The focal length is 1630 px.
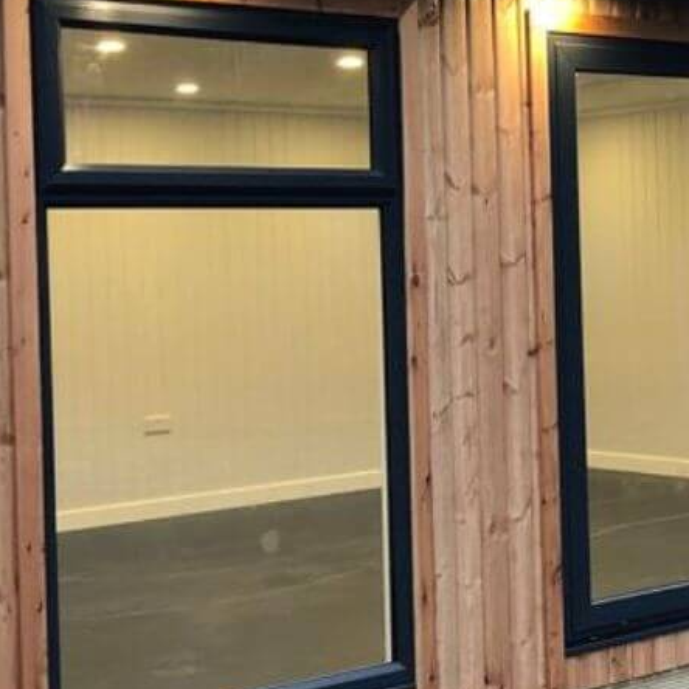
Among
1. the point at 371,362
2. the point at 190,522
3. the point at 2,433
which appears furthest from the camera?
the point at 190,522

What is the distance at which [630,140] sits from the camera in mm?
5652

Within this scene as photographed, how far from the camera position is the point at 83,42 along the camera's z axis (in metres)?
4.43

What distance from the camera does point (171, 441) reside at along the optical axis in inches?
252

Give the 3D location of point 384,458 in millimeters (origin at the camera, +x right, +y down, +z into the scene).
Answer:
(123, 346, 4994)

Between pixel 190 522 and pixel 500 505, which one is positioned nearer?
pixel 500 505

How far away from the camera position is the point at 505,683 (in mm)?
5144

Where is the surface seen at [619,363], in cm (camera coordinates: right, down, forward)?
(97, 7, 570)

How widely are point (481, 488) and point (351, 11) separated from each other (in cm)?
152

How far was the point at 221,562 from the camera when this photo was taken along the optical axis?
5.84 metres

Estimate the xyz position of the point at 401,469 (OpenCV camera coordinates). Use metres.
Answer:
(0.17, 0.38, 4.96)

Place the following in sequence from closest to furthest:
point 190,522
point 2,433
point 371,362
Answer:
point 2,433 → point 371,362 → point 190,522

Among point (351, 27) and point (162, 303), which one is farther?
point (162, 303)

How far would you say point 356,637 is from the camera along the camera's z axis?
5.02 metres

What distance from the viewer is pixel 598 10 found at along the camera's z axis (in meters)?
5.39

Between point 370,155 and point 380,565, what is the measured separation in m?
1.25

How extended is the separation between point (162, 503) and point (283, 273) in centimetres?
102

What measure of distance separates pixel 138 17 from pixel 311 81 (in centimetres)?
62

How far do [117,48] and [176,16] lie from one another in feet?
0.60

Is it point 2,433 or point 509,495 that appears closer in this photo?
point 2,433

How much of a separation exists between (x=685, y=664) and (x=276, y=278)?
194cm

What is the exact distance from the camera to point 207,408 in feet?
21.6

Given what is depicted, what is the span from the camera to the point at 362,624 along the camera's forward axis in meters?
5.04
